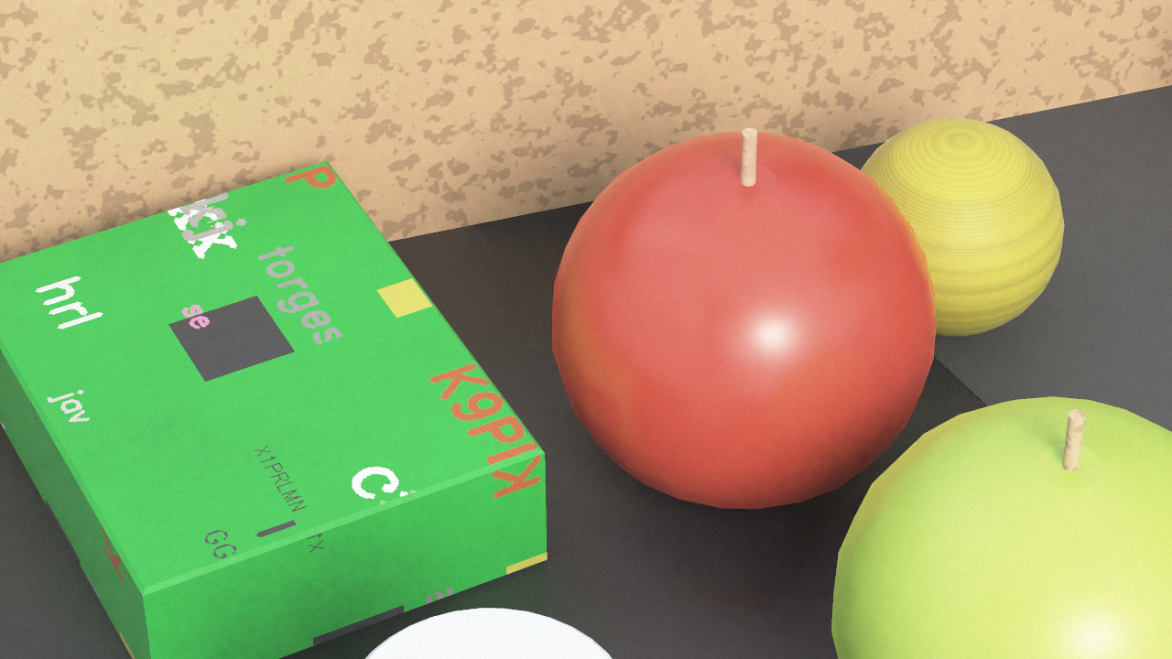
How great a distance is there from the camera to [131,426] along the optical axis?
535 millimetres

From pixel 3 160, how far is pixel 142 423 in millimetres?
68

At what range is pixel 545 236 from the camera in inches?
24.17

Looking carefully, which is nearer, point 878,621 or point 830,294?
point 878,621

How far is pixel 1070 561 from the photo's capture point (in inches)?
18.25

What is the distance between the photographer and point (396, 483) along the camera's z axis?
524 mm

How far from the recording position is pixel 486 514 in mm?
533

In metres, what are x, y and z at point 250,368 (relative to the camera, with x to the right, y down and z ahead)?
(-0.057, 0.007, 0.546)

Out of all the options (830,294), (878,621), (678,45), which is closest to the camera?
(878,621)

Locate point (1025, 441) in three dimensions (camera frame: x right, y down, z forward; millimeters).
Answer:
(66, 17, 479)

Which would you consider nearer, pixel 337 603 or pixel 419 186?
pixel 337 603

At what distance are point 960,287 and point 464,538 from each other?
0.102 metres

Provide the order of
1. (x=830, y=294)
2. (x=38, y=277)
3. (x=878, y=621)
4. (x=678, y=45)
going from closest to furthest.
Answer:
(x=878, y=621), (x=830, y=294), (x=38, y=277), (x=678, y=45)

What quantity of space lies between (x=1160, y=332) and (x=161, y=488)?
0.190 m

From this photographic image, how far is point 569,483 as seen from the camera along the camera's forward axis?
1.844 ft

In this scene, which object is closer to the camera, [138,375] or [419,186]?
[138,375]

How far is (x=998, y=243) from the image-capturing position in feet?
1.852

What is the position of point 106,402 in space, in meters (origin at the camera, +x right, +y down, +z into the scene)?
(-0.081, 0.012, 0.539)

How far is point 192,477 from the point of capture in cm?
52.5

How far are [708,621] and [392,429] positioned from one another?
0.062m

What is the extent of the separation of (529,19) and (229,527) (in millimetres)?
125

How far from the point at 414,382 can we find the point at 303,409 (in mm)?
20

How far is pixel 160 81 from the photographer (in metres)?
0.574
